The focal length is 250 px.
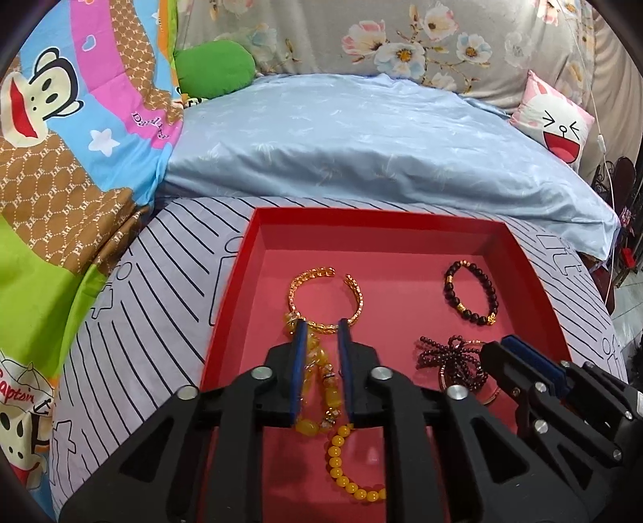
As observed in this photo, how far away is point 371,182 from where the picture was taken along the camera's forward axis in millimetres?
342

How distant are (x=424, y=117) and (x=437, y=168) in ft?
0.928

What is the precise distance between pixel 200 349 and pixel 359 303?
129mm

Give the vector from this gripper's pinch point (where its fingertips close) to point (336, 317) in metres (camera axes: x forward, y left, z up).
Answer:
(0.053, -0.011, -0.008)

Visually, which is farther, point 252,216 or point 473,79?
point 473,79

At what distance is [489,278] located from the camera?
20.7 centimetres

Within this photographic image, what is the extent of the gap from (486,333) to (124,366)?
0.308 metres

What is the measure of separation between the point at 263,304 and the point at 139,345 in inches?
4.72

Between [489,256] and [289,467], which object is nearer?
[289,467]

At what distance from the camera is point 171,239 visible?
0.248 metres

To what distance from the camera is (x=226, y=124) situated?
40.9cm

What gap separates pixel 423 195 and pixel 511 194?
175 mm

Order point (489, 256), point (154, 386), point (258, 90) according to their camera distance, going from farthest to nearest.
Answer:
point (258, 90)
point (489, 256)
point (154, 386)

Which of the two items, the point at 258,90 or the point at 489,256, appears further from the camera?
the point at 258,90

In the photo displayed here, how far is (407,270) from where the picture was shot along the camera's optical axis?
215mm

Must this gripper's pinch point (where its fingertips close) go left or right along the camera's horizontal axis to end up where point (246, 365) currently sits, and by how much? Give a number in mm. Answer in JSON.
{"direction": "left", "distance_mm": 53}

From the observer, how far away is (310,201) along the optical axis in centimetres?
28.8

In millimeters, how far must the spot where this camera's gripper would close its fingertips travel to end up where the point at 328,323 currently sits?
51

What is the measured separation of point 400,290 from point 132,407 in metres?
0.244

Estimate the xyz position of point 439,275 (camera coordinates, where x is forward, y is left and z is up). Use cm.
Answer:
(21.1, -11.0, -1.3)

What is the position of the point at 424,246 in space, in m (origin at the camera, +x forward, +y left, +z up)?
(0.221, -0.098, 0.015)

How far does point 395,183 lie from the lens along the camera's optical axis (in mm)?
339

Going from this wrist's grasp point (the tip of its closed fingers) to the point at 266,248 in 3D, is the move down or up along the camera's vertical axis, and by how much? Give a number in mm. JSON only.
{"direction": "up", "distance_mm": 46}

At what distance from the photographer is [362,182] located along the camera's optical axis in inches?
13.49

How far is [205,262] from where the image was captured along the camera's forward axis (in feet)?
0.738

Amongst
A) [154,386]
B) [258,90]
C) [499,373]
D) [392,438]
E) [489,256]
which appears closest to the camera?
[392,438]

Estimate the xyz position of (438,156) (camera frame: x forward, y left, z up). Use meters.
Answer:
(0.328, -0.181, 0.163)
